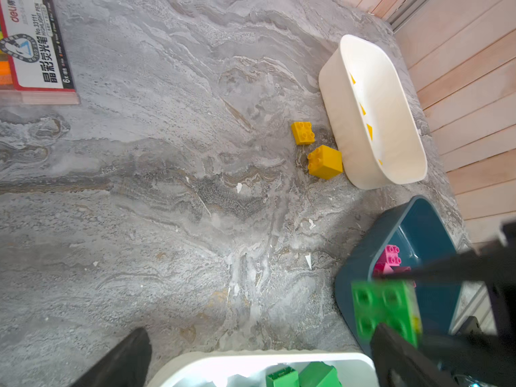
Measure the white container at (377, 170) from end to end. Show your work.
Actual size ≈ 24.0 cm
Endpoints: (346, 35), (391, 184)
Apparent size = √((391 − 346)² + (184 − 35)²) = 156 px
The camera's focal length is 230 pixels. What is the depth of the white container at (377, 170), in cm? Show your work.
Depth = focal length × actual size / apparent size = 230 × 24.0 / 156 = 35.4 cm
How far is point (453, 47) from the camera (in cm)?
60.5
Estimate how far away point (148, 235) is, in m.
0.219
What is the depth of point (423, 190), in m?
0.518
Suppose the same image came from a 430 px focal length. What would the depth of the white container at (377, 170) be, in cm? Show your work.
Depth = focal length × actual size / apparent size = 430 × 24.0 / 156 = 66.2 cm
